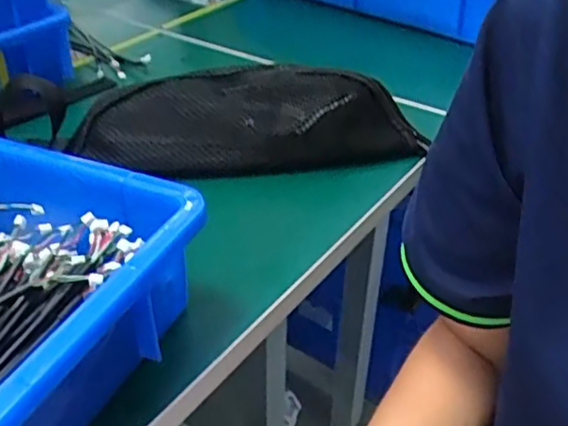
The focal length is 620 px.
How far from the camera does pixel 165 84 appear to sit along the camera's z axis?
49.8cm

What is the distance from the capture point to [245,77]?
0.511 m

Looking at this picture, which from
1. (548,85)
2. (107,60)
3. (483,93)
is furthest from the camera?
(107,60)

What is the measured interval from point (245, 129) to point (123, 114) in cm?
9.6

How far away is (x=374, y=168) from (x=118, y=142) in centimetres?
20.3

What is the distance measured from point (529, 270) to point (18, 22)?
0.489 metres

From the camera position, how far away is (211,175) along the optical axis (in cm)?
48.8

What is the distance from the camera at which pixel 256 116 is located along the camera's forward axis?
19.43 inches

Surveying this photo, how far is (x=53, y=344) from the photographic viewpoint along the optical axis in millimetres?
263

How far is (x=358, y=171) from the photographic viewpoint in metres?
0.488

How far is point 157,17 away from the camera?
2.780 ft

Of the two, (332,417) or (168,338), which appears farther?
(332,417)

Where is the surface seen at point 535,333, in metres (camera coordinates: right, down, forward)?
(0.119, 0.057, 0.292)

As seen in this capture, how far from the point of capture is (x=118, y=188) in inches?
13.90

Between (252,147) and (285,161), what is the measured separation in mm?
30

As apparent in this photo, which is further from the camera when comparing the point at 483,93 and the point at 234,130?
the point at 234,130

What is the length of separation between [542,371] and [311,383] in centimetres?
71.7

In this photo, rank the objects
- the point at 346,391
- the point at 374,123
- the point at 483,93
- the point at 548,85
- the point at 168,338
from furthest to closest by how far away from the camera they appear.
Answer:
the point at 346,391 > the point at 374,123 > the point at 168,338 > the point at 483,93 > the point at 548,85

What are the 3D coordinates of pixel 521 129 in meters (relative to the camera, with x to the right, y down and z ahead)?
(0.107, -0.037, 0.280)

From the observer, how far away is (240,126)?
488 millimetres

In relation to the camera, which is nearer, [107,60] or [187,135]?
[187,135]

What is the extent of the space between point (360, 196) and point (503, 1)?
201 millimetres

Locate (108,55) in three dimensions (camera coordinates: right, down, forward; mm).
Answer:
(-201, -180, 702)
